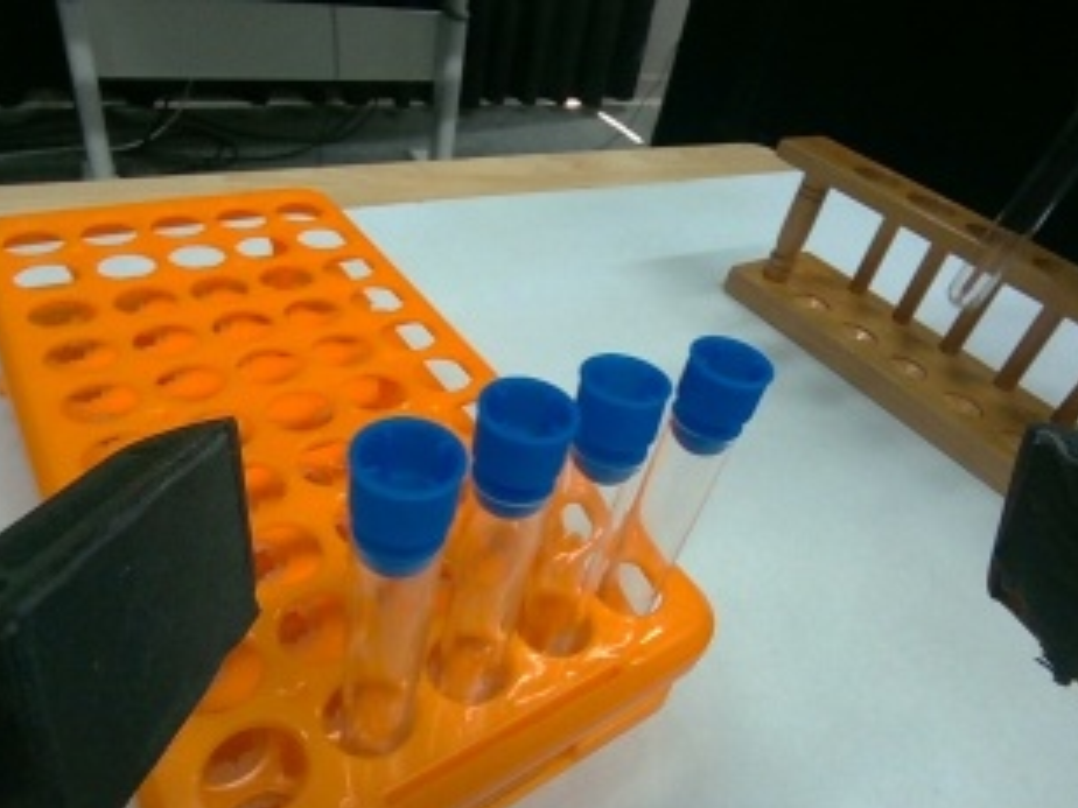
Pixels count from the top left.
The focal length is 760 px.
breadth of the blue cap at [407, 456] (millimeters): 14
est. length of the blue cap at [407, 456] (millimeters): 23
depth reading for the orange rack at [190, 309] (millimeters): 236
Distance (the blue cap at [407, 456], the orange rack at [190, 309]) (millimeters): 165
